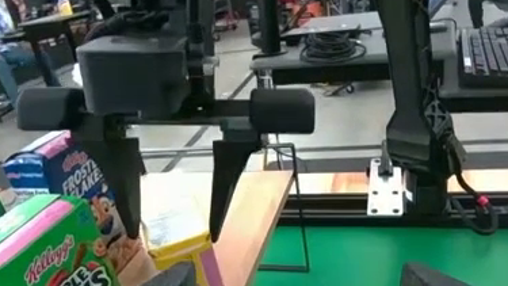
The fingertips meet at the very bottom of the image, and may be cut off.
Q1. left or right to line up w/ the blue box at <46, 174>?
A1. Left

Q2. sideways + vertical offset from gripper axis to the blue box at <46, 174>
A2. Left by 165 millimetres, then down by 33 millimetres

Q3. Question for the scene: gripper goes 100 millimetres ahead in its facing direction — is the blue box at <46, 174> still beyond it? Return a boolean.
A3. True

